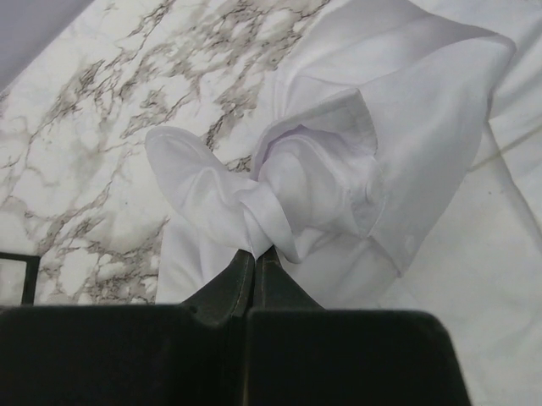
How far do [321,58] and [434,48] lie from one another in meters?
0.100

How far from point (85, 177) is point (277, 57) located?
0.254m

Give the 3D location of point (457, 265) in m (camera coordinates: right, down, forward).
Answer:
(0.162, 0.051, 0.289)

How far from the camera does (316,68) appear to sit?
322 millimetres

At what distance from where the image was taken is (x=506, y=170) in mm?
282

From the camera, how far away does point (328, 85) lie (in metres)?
0.311

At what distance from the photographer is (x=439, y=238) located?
0.294 meters

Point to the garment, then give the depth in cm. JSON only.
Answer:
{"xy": [339, 161], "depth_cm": 14.6}

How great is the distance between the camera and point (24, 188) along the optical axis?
0.394 meters

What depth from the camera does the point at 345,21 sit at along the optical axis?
32.5 cm

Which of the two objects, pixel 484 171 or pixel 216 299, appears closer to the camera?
pixel 216 299

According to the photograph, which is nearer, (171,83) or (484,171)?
(484,171)

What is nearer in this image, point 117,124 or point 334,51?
point 334,51

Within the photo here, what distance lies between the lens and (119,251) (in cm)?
36.0

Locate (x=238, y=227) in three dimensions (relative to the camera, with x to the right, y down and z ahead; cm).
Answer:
(-1.3, 0.8, 12.5)

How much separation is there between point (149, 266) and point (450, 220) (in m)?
0.299

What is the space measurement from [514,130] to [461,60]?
0.266 feet

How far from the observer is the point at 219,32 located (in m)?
0.362
